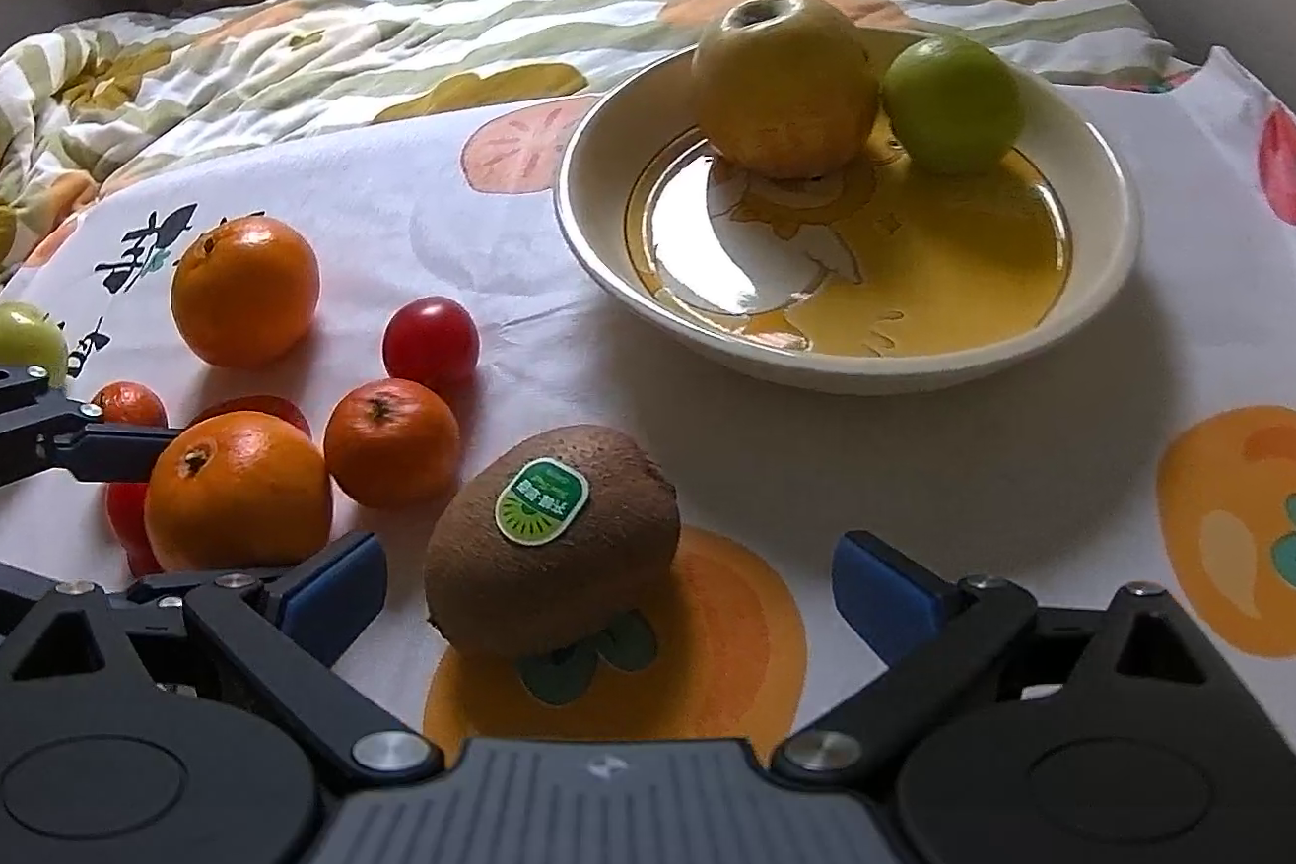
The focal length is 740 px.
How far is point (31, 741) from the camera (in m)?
0.045
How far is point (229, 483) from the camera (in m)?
0.173
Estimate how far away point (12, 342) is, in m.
0.257
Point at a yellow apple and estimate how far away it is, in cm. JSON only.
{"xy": [783, 84], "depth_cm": 23.3}
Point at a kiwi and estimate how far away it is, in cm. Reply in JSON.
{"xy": [551, 541], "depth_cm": 15.5}
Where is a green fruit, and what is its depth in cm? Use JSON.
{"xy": [947, 104], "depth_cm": 22.6}
